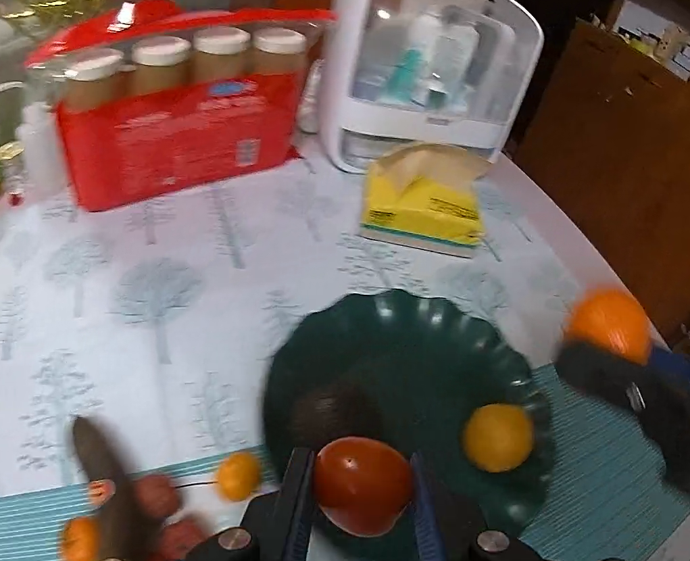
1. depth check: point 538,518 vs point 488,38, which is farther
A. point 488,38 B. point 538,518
A.
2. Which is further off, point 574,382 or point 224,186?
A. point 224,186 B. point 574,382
A.
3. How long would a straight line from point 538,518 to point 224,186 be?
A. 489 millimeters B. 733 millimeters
A.
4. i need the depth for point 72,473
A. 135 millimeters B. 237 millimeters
B.
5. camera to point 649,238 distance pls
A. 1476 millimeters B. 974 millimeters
A.
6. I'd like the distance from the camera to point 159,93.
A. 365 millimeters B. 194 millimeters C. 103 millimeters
A.
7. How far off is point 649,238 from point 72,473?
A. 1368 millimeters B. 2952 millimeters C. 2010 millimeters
C.
